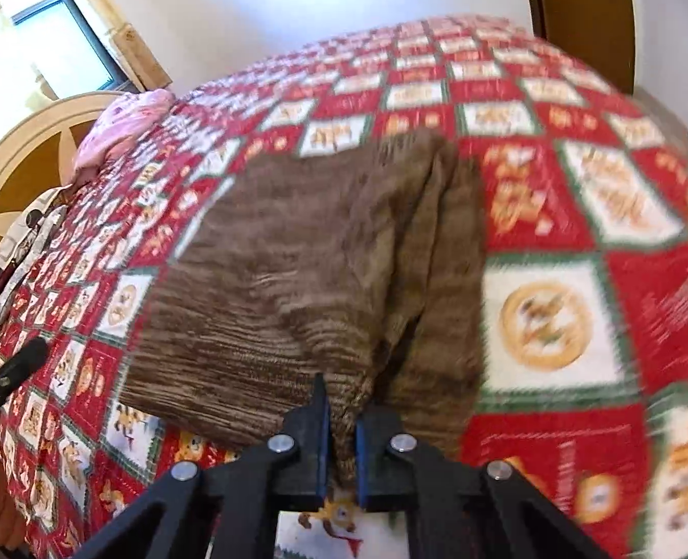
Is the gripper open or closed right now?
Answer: Nearly closed, with a small gap
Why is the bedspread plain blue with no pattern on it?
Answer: The bedspread isn't plain blue; it is mostly red and white with a patterned check design.
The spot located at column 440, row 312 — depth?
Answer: Close to 15.4cm.
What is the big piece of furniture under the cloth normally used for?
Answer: It is a bed, normally used for sleeping or resting.
